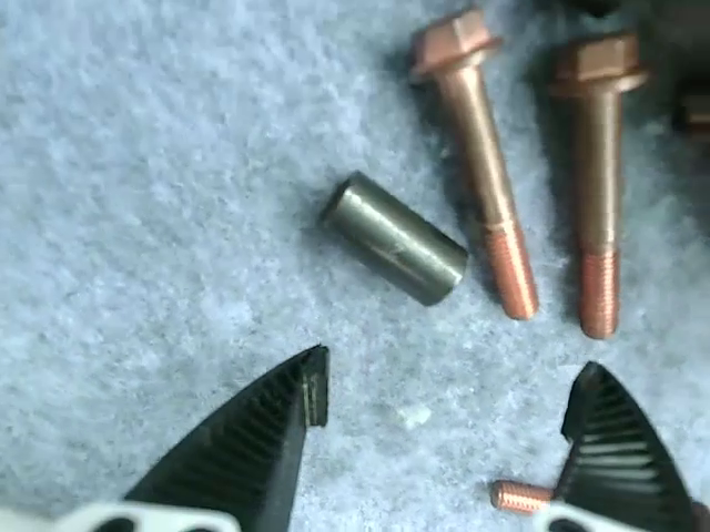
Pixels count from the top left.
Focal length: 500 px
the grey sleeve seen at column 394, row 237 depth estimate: 11.4 centimeters
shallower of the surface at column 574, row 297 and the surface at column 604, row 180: the surface at column 604, row 180
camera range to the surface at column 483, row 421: 15.3 centimeters
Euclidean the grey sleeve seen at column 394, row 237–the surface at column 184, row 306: 6.3 centimeters
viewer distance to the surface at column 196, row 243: 13.0 centimeters
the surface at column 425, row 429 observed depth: 15.4 centimeters
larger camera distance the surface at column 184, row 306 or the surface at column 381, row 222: the surface at column 184, row 306
